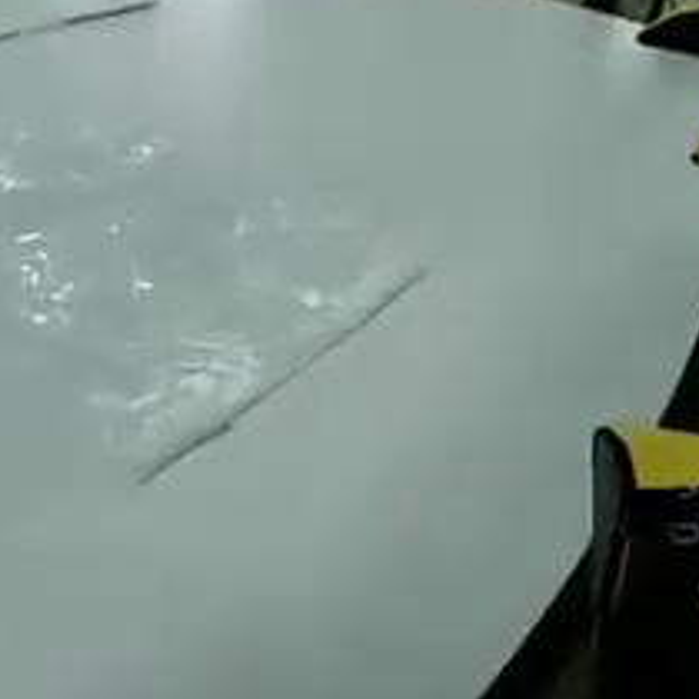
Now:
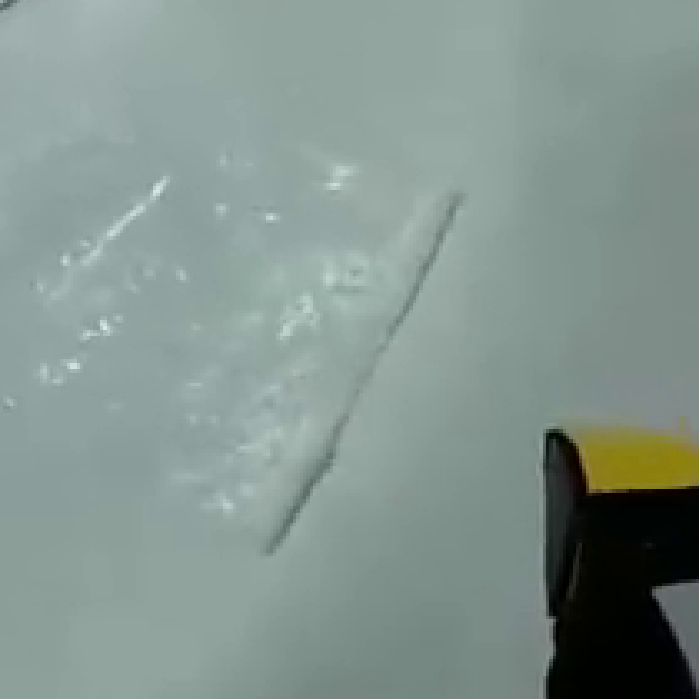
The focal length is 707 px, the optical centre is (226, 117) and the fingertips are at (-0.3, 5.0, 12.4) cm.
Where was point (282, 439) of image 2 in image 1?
[191, 403]
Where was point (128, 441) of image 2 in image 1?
[58, 366]
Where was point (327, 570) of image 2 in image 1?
[195, 511]
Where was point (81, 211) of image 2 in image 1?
[95, 189]
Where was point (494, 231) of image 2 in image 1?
[446, 305]
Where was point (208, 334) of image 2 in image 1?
[163, 309]
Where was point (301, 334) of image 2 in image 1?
[243, 332]
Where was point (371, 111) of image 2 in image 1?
[378, 187]
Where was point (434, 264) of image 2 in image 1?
[381, 313]
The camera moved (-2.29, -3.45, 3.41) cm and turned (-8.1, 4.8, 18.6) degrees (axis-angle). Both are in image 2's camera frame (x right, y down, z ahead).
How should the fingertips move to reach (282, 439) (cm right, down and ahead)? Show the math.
In image 1: (191, 403)
Lens distortion: significant, but it mostly cancels in the depth
With the camera's turn undone = (191, 403) rotated by (8.1, -4.8, -18.6) degrees = (209, 300)
Shift in y = 300 - 439 = -139 px
Pixels from centre = 300 - 117 = 183 px
Depth = (focal length * move down - pixels from centre * move ahead) / shift = (707 * (-3.45) - 183 * 3.41) / (-139) = (-2439.15 - 624.03) / (-139) = -3063.18 / (-139) = 22.0 cm
Right of the camera ≈ 1.9 cm
Down from the camera ≈ 10.8 cm
From the fingertips = (right, down, depth) - fingertips = (1.9, 10.8, 22.0) - (-0.3, 5.0, 12.4) = (2.2, 5.8, 9.6) cm
Between the fingers? no
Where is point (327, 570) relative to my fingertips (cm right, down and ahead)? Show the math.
In image 1: (195, 511)
Lens distortion: too large to triangulate
Depth by eye ≈ 16.9 cm
Right of the camera ≈ 2.9 cm
Down from the camera ≈ 12.9 cm
From the fingertips = (right, down, depth) - fingertips = (2.9, 12.9, 16.9) - (-0.3, 5.0, 12.4) = (3.2, 7.9, 4.5) cm
Between the fingers? no
